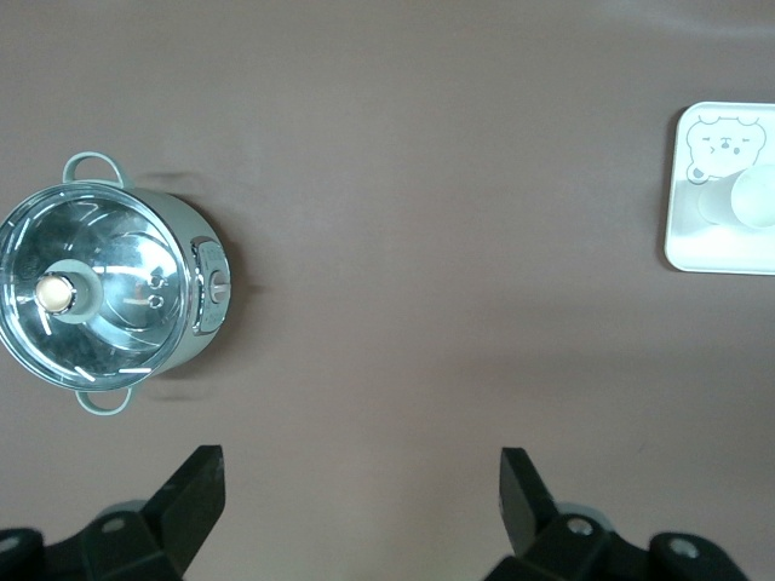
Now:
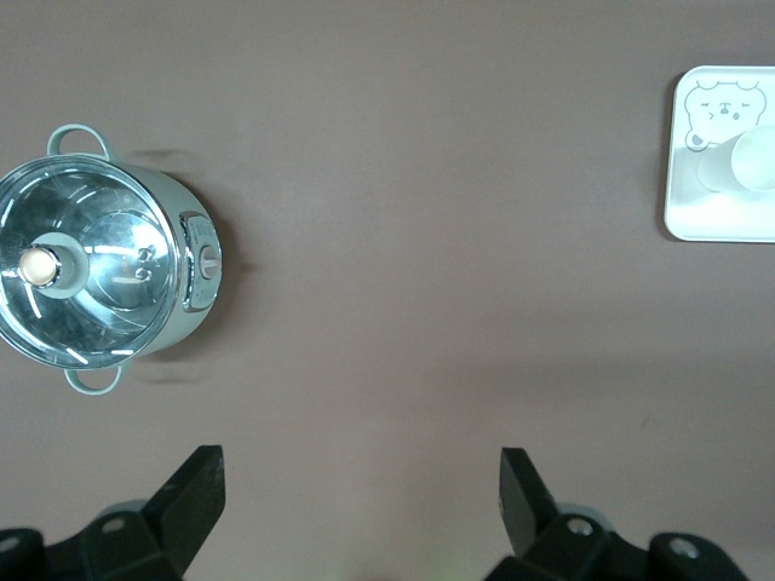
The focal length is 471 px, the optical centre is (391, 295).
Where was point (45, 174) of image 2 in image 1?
[60, 200]
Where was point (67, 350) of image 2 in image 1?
[78, 371]
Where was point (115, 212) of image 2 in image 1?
[126, 234]
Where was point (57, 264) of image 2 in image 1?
[72, 291]
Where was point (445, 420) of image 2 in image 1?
[446, 441]
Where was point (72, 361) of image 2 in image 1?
[83, 382]
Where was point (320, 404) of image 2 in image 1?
[324, 424]
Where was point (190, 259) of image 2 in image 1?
[201, 282]
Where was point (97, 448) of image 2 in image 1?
[104, 462]
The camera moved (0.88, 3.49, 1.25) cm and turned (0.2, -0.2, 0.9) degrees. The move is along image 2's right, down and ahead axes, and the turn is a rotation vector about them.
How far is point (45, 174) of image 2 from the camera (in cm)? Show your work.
Same point in image 1: (60, 200)
Lens distortion: small
Corrected for the turn = (60, 200) rotated by (-0.2, 0.2, -0.9) degrees = (61, 207)
Disparity in y = 207 - 174 = 33 px
Pixels from centre = 207 - 295 = -88 px
Depth = (focal length × move down - pixels from centre × move ahead) / disparity = (471 × 3.49 - (-88) × 1.25) / 33 = (1643.79 - (-110)) / 33 = 1753.79 / 33 = 53.1 cm
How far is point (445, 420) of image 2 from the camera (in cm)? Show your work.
Same point in image 1: (446, 441)
Lens distortion: small
Corrected for the turn = (446, 441) rotated by (-0.2, 0.2, -0.9) degrees = (450, 442)
Disparity in y = 442 - 420 = 22 px
Pixels from centre = 442 - 295 = 147 px
Depth = (focal length × move down - pixels from centre × move ahead) / disparity = (471 × 3.49 - 147 × 1.25) / 22 = (1643.79 - 183.75) / 22 = 1460.04 / 22 = 66.4 cm
